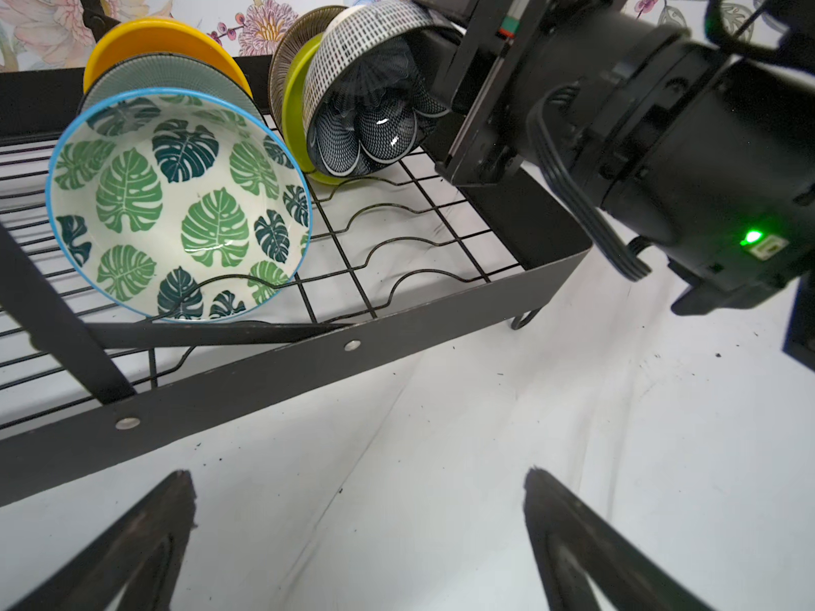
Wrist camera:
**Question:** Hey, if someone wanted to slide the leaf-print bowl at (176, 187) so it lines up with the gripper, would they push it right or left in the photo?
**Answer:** right

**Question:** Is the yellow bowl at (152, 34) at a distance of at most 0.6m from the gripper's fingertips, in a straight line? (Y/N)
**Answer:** Y

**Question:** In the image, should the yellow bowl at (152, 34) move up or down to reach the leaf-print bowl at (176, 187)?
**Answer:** down

